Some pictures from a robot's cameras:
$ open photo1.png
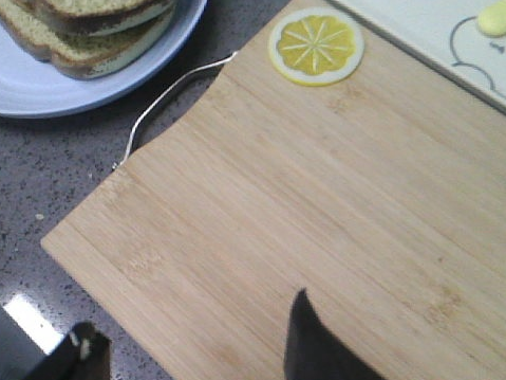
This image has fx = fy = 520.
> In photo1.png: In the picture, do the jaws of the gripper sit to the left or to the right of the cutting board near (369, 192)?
left
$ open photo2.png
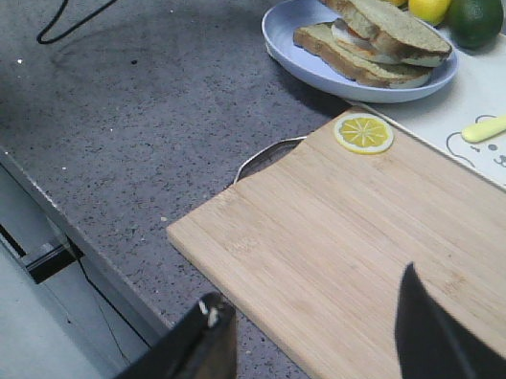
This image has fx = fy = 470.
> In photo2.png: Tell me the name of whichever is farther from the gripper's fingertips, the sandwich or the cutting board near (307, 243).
the sandwich
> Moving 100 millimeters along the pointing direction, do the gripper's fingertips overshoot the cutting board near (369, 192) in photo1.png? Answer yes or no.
no
